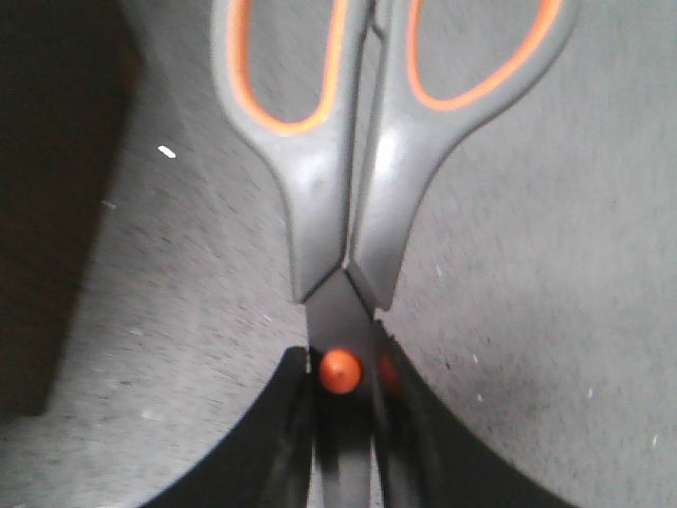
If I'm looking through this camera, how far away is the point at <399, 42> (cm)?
10.0
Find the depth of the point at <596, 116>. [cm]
42.6
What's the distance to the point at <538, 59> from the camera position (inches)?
4.2
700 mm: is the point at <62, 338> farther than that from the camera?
No
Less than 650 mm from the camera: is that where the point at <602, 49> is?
Yes
